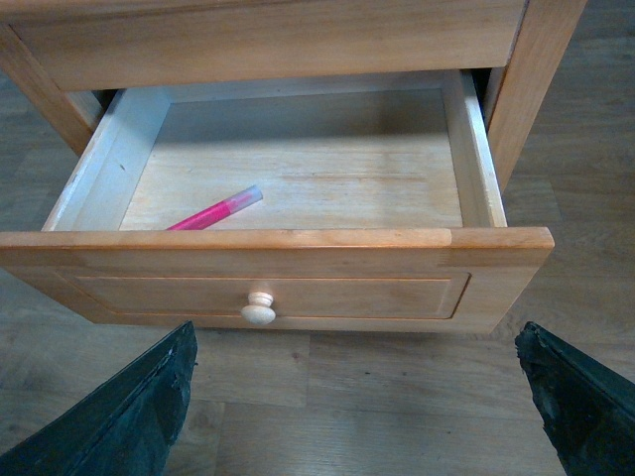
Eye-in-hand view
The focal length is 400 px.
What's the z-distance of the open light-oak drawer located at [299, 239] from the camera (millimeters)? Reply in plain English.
It's roughly 236 mm from the lens.
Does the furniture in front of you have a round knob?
Yes, it does
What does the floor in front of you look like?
Greyish-brown wood planks
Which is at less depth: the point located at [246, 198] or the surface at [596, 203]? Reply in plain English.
The nearer one is the point located at [246, 198].
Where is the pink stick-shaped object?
Inside the open drawer
